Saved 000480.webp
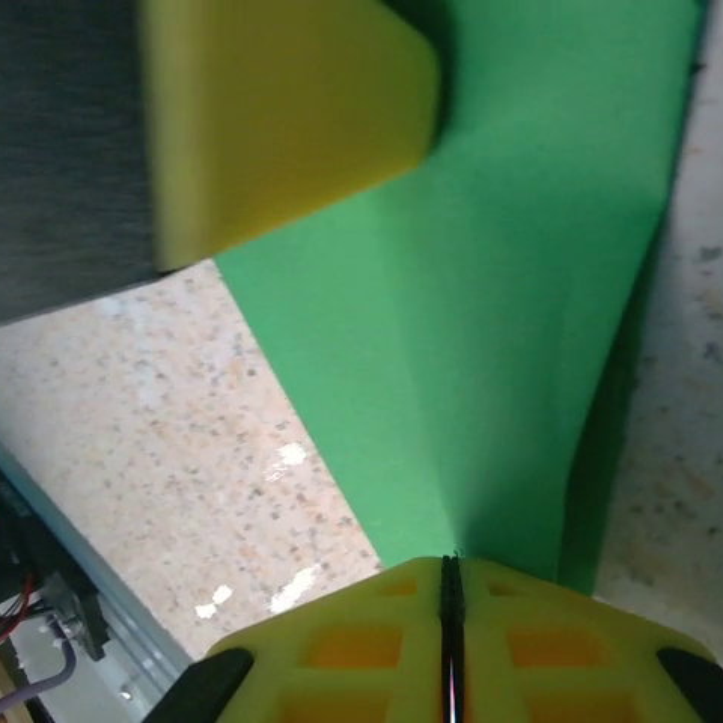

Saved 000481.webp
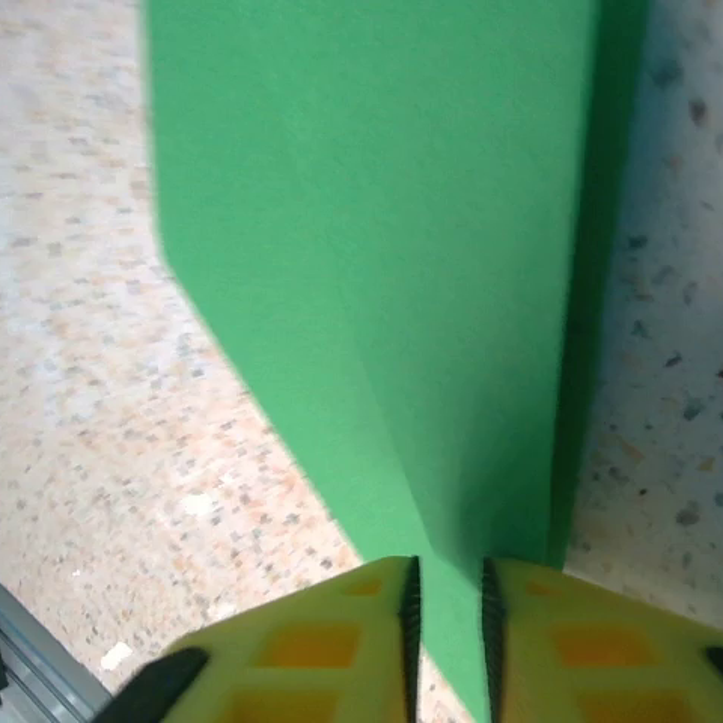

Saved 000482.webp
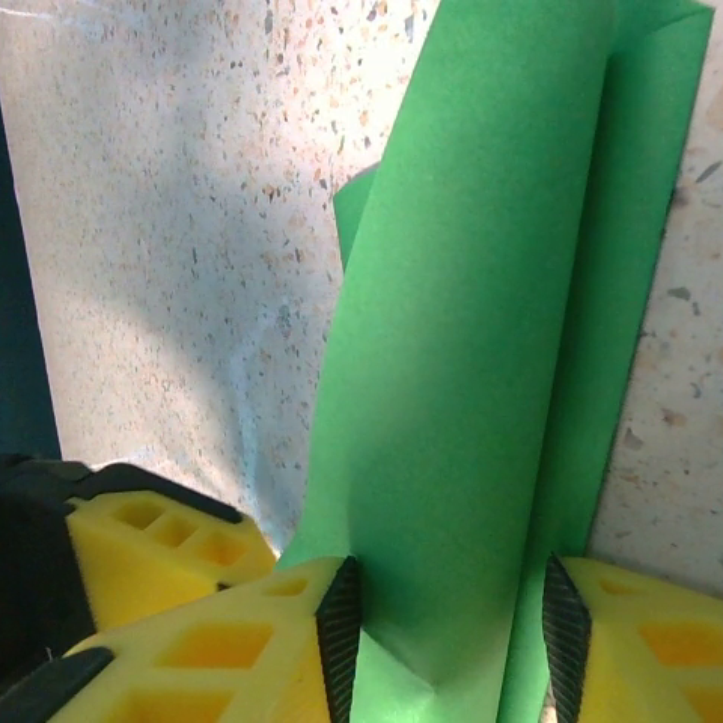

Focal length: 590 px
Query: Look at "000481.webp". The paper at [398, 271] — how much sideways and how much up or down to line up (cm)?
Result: 0.9 to the left, 4.3 up
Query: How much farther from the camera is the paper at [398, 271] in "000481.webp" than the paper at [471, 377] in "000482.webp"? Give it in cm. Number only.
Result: 2.2
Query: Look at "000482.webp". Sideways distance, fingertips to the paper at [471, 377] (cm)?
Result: 0.2 to the right
